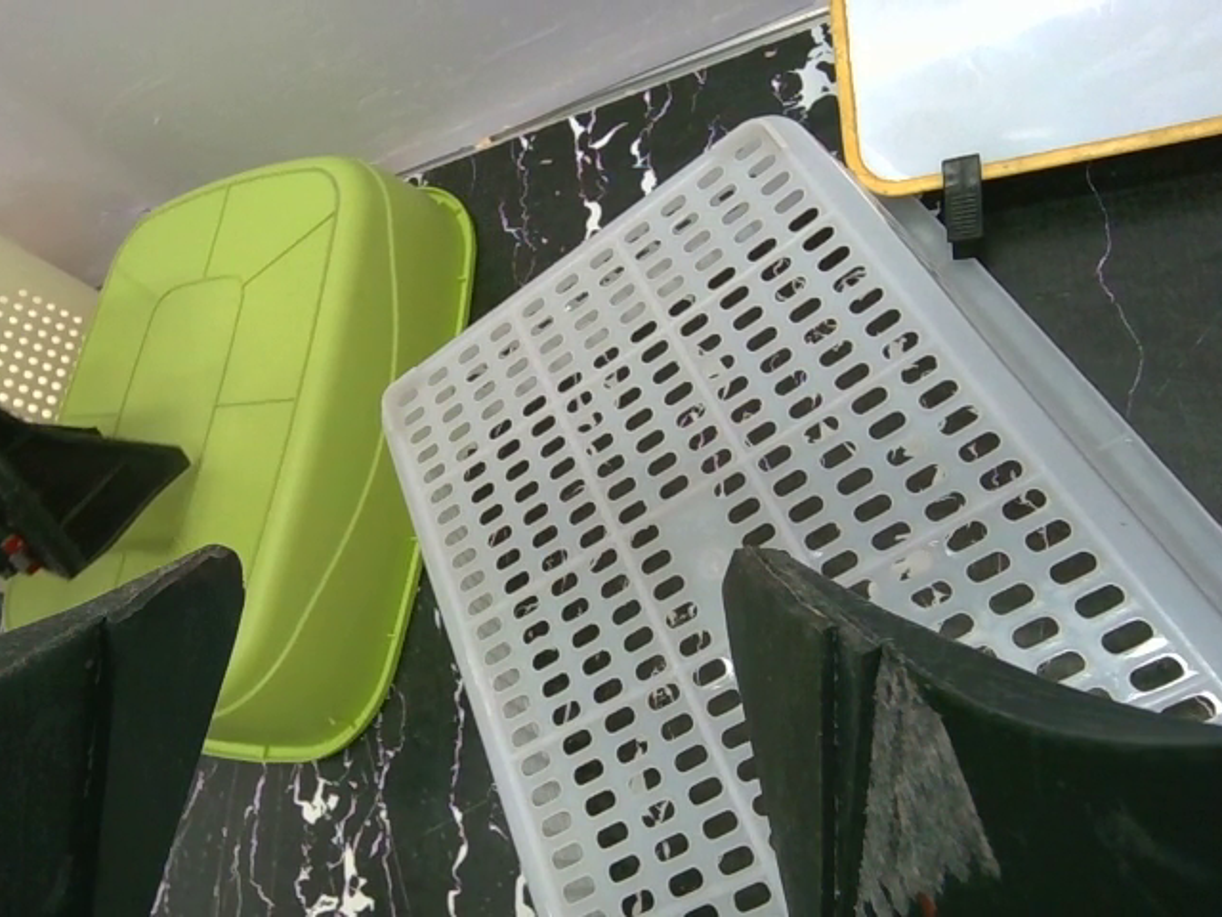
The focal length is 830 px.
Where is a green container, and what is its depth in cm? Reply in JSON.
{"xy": [285, 291], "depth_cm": 43.9}
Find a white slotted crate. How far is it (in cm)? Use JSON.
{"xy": [736, 386], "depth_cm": 26.4}
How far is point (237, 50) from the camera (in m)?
0.49
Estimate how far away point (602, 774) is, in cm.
24.7
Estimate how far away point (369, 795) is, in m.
0.41
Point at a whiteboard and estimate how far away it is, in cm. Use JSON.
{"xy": [1039, 85], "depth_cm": 30.0}
